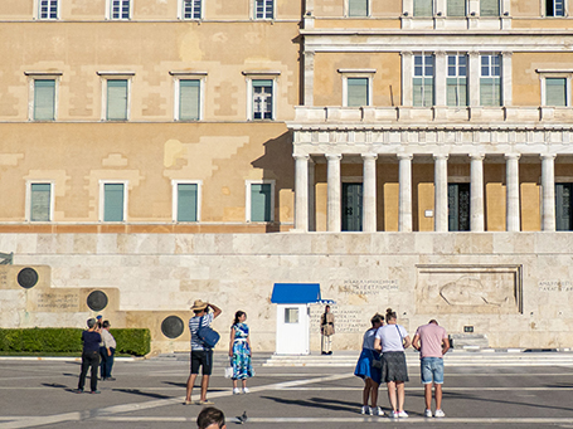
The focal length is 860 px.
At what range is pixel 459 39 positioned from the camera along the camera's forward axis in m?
44.1

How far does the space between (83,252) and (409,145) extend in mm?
15301

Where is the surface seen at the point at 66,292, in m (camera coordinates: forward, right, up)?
(33.91, -7.96, -2.93)

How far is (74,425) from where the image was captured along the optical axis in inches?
507

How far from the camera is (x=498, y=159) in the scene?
4121 cm

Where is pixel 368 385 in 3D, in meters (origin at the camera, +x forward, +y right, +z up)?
(13.68, 1.31, -2.73)

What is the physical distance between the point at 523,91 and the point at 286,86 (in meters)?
12.4

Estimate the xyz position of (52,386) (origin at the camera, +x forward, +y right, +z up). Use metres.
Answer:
(19.61, -4.91, -3.72)

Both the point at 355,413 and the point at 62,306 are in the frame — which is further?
the point at 62,306

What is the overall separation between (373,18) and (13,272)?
2226 centimetres

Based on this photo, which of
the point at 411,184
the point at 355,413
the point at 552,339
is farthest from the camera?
the point at 411,184

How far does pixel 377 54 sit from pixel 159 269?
17.4m

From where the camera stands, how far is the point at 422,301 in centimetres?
3298

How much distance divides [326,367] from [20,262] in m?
15.6

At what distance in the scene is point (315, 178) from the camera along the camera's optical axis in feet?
147

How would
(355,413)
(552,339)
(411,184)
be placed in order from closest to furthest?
(355,413), (552,339), (411,184)

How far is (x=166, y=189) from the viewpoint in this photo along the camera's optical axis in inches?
1836

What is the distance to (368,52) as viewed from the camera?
45.3 meters

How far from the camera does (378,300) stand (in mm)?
33229

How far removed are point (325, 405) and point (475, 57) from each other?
32.2 m

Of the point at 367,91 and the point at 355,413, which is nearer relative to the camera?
the point at 355,413

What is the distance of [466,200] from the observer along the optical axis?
4379cm
